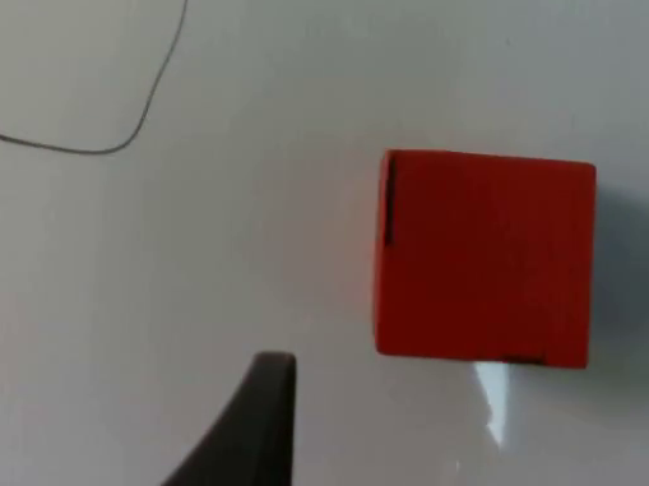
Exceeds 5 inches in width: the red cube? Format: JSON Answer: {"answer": false}
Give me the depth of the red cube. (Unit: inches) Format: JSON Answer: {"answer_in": 7.4}
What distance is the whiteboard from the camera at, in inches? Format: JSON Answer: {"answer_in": 9.7}
